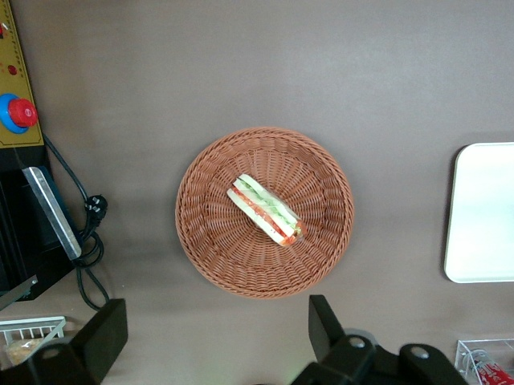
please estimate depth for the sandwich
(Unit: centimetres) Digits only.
46.5
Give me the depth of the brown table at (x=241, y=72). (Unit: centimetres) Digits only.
51.9
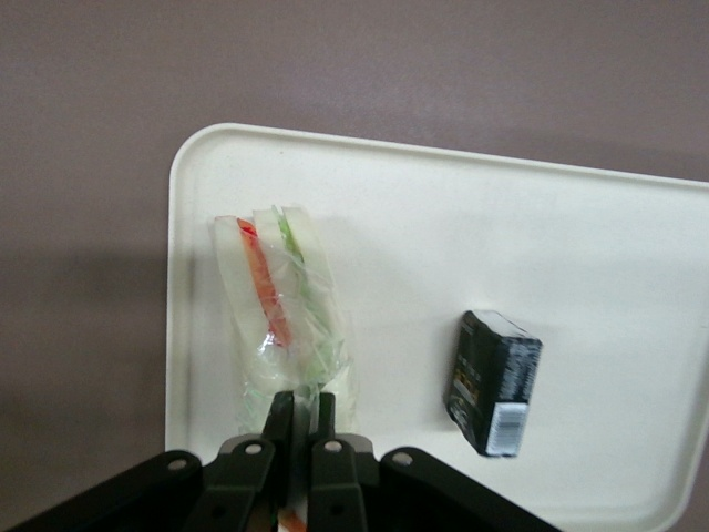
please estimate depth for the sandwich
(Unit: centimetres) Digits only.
18.3
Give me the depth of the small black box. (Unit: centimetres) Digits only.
24.4
